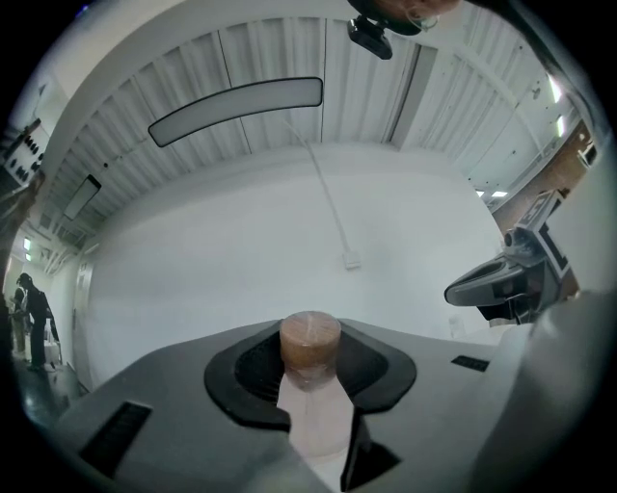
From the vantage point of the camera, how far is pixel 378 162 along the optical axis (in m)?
1.207

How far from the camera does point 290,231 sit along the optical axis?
2.906ft

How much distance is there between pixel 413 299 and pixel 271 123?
5.643 feet

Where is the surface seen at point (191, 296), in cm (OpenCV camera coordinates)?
(-72.0, 30.2, 71.4)

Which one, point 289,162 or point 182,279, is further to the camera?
point 289,162

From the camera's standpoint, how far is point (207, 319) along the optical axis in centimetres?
66.8

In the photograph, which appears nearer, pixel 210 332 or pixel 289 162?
pixel 210 332

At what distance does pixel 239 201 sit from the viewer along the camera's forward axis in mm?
992

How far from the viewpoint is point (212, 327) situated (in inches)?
25.63

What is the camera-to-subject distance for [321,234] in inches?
34.55

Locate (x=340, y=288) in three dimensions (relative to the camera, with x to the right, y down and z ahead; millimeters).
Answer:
(162, 223, 746)

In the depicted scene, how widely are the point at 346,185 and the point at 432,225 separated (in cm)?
74.0

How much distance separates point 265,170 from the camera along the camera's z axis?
113.4 centimetres

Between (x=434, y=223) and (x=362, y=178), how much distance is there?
2.224 ft

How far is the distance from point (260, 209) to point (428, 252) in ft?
3.892

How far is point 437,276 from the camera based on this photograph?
2.488ft
